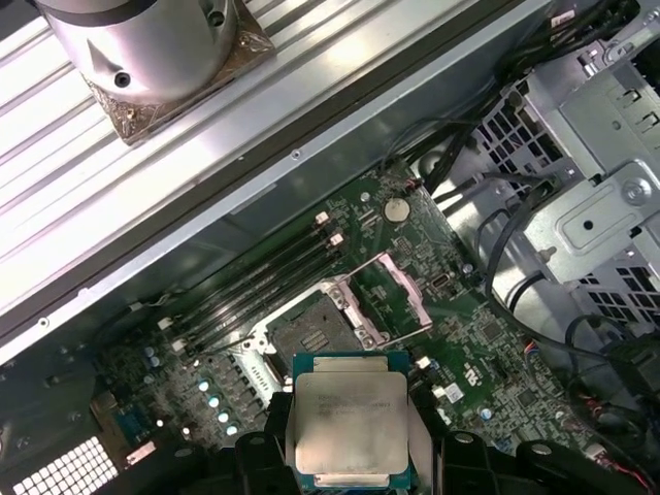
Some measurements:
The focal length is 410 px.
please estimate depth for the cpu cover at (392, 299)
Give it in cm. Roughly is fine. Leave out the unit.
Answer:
33
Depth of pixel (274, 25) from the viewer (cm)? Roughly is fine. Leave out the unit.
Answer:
37
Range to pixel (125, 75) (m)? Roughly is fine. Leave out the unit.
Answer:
0.33
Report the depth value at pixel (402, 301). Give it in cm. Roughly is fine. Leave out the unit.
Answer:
33
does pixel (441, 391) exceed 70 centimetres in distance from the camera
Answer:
No.
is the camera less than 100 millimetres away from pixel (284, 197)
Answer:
No.
